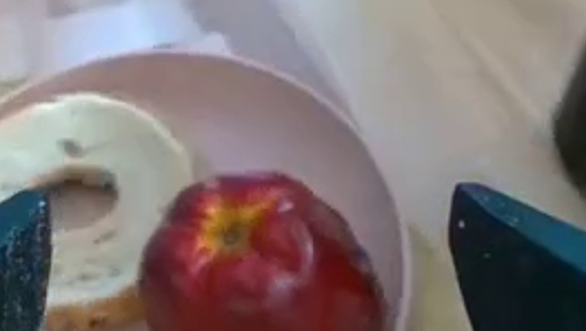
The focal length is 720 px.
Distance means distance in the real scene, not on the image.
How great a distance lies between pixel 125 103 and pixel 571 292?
24.6 cm

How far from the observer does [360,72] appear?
0.35m

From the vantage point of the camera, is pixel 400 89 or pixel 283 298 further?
pixel 400 89

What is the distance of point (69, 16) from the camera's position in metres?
0.38

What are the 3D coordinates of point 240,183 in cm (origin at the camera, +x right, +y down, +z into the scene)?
(-1.5, 0.5, 20.5)

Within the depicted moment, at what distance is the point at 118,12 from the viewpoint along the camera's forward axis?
38.2 cm

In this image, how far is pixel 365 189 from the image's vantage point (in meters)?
0.29

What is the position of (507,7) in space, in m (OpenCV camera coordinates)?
(0.108, -0.081, 0.382)

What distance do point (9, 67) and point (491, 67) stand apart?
0.24 metres

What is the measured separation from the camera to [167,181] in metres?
0.28

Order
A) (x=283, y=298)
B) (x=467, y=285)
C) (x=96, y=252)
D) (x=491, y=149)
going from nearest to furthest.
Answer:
(x=467, y=285) < (x=283, y=298) < (x=96, y=252) < (x=491, y=149)

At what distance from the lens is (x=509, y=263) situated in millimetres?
95

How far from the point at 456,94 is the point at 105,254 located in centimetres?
17.8

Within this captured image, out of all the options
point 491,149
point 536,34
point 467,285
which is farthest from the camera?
point 536,34

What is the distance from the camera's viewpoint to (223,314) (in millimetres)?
192

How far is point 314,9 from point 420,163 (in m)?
0.11

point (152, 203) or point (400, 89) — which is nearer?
point (152, 203)

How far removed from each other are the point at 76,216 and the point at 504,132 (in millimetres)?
188

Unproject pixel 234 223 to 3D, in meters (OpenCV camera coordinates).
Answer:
(-0.016, 0.015, 0.196)

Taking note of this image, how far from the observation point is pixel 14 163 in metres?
0.28

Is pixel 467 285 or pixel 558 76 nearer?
pixel 467 285

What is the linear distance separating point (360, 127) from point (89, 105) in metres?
0.12

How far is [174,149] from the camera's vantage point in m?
0.29
